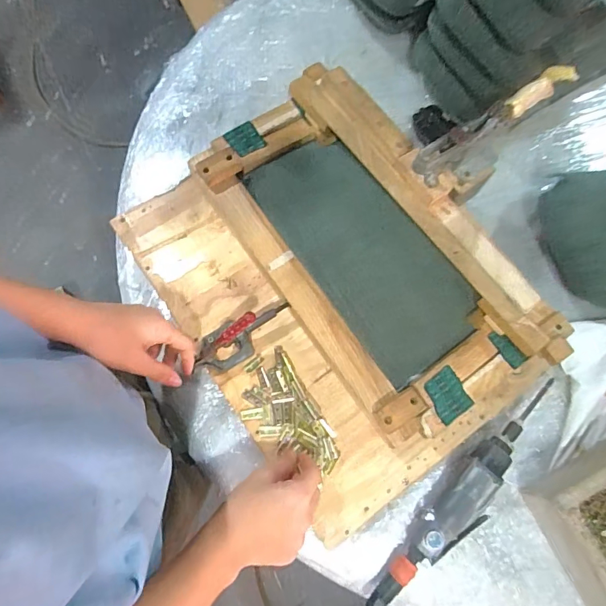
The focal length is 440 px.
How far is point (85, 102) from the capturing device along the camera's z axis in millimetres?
1690

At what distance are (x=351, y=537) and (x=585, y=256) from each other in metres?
0.504

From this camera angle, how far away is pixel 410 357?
555 millimetres

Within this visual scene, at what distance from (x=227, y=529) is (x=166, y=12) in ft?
6.506

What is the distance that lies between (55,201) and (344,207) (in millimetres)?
1346

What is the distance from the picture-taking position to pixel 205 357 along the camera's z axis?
1.852ft

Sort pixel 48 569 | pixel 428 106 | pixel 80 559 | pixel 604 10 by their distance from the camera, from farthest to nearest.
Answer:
pixel 428 106 > pixel 604 10 > pixel 80 559 > pixel 48 569

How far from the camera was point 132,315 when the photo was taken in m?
0.481

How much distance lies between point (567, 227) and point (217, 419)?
55.8 centimetres

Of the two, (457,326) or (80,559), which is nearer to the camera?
(80,559)

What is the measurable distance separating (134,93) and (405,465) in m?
1.693

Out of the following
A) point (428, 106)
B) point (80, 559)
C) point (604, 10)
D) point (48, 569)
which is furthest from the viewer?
point (428, 106)

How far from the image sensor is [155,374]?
496 mm

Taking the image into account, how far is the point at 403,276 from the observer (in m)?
0.569

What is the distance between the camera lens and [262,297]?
612 millimetres

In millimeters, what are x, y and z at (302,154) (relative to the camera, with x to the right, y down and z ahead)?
(0, -214, 628)

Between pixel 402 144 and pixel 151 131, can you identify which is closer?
pixel 402 144

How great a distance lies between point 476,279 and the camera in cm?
54.2

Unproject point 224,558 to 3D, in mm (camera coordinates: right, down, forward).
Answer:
(-76, 247, 423)

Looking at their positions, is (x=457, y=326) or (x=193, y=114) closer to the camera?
(x=457, y=326)

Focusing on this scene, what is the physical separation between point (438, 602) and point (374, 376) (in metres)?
0.291

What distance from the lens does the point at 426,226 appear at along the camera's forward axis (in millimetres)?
560

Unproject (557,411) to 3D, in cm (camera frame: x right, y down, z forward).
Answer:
(34.9, 14.9, 59.9)
